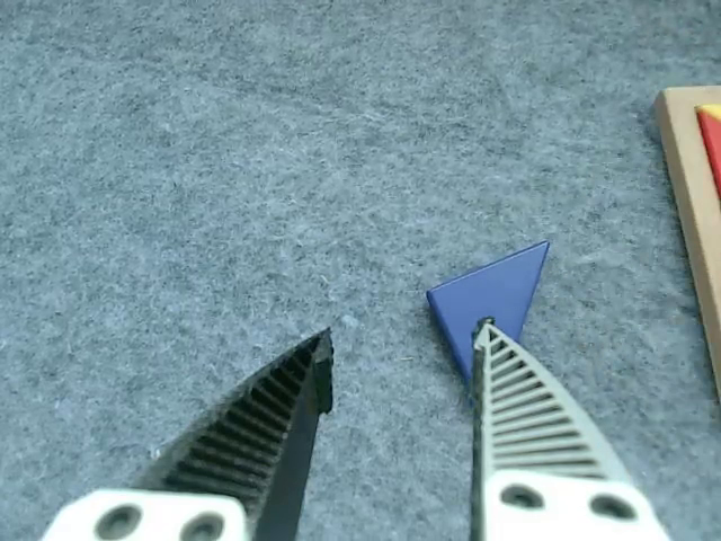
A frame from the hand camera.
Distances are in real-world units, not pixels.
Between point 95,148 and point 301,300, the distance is 11.6 cm.
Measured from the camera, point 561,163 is 19.7 cm away.
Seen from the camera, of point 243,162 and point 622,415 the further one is point 243,162.
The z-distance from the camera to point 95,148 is 22.0 cm.
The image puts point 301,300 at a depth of 18.9 cm.
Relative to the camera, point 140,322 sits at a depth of 19.1 cm.
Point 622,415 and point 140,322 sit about 17.2 cm from each other.
